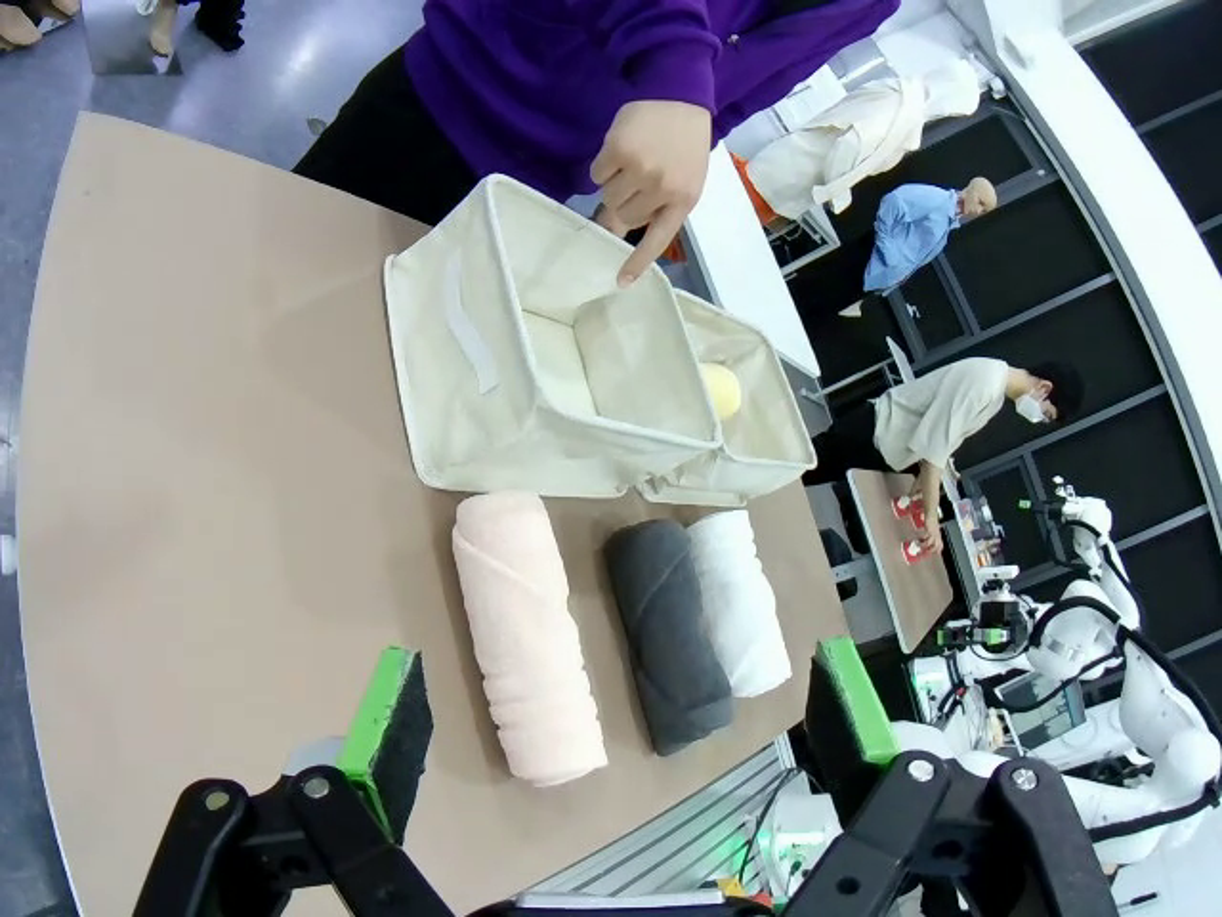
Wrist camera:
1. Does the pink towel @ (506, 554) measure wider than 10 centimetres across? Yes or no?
no
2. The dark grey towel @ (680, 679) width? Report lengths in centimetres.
6.9 centimetres
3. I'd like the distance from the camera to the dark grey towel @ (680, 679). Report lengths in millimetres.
604 millimetres
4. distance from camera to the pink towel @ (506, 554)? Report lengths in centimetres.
48.8 centimetres
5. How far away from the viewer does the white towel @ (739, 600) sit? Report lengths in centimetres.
73.9 centimetres
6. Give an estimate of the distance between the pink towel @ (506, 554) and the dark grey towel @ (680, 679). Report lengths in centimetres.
22.1 centimetres
